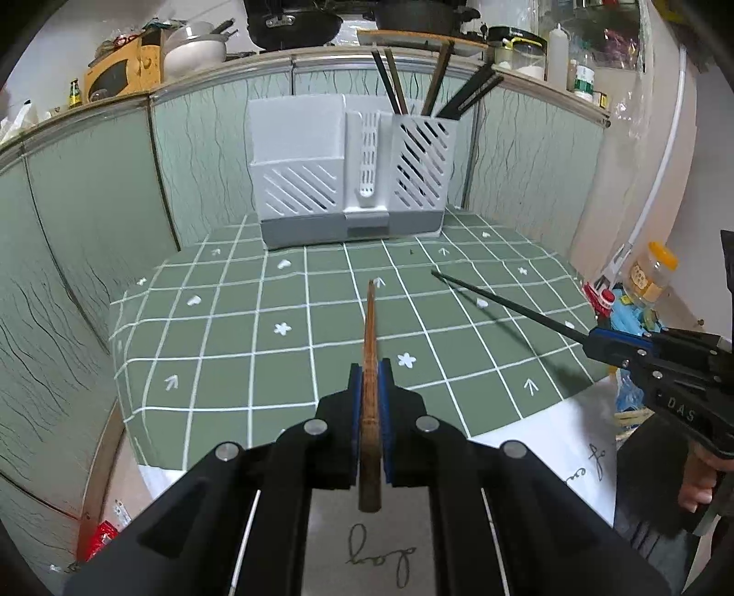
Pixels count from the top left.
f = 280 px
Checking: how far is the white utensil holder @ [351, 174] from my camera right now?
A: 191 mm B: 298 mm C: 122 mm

B: 298 mm

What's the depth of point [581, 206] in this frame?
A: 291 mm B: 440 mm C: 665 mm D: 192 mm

C: 665 mm

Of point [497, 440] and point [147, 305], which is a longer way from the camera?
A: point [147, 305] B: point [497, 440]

A: point [147, 305]

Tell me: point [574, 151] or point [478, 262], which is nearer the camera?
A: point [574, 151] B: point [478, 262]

B: point [478, 262]

